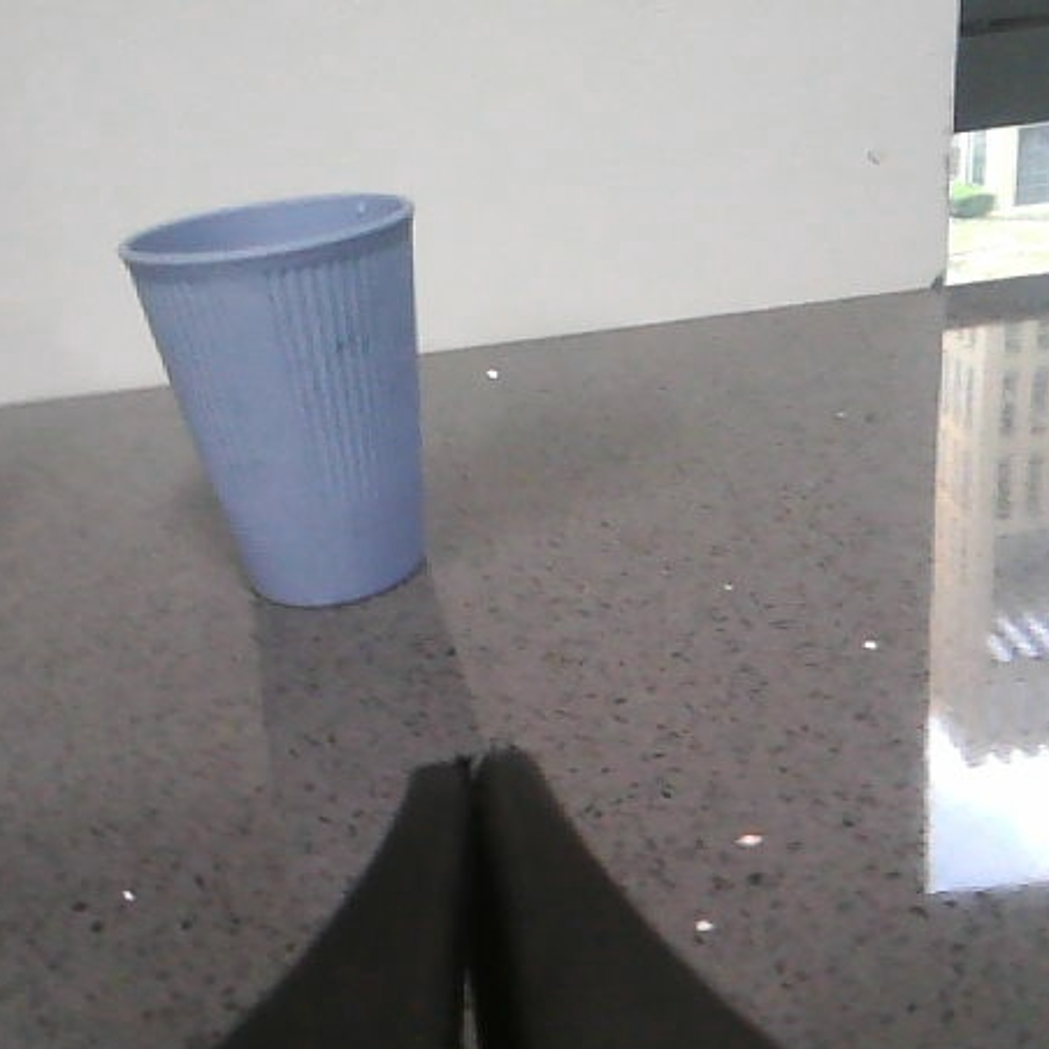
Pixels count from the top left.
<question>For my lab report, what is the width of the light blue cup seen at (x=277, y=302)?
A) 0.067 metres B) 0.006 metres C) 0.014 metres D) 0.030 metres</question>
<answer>A)</answer>
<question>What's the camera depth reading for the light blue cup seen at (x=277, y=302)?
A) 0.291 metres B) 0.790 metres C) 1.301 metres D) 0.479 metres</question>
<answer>A)</answer>
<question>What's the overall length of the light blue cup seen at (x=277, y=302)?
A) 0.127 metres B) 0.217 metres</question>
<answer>A)</answer>
